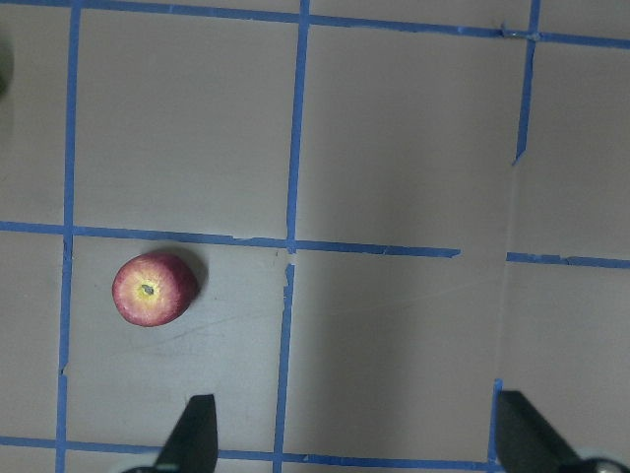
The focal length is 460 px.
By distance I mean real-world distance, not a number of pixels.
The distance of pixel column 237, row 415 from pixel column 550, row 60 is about 0.513 meters.
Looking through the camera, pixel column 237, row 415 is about 0.506 meters away.
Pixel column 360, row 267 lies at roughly 0.498 meters from the camera.
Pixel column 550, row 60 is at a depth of 0.486 meters.
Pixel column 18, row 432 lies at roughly 0.503 meters from the camera.
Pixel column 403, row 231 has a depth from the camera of 0.495 meters.
